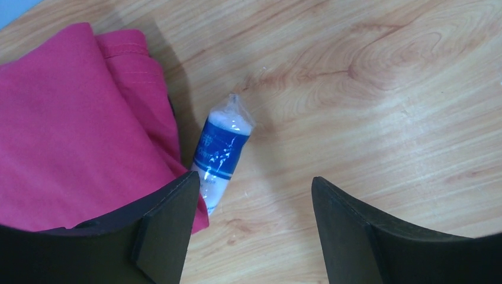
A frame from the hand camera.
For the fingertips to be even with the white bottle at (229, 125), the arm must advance 4.0 cm.
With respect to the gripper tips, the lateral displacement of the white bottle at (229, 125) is 1.8 cm left.
